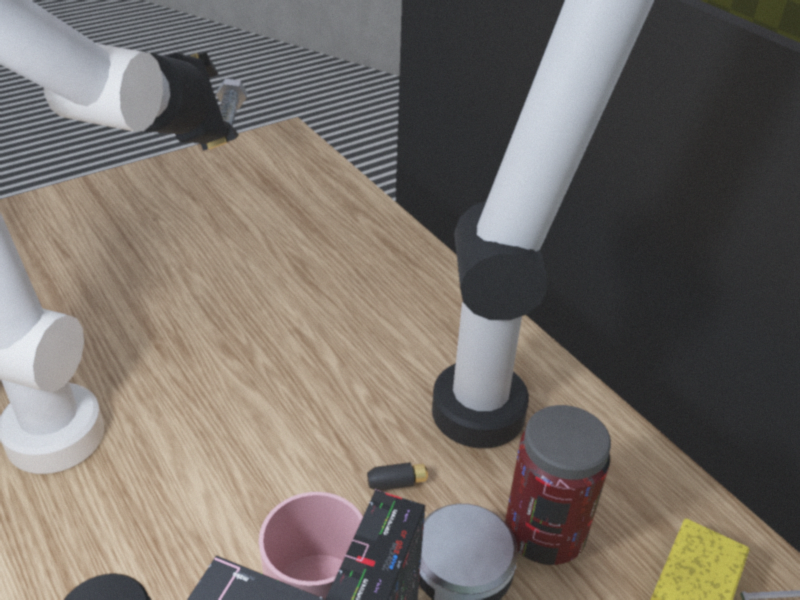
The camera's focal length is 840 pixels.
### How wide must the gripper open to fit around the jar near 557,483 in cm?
6.9

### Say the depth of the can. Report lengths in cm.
67.7

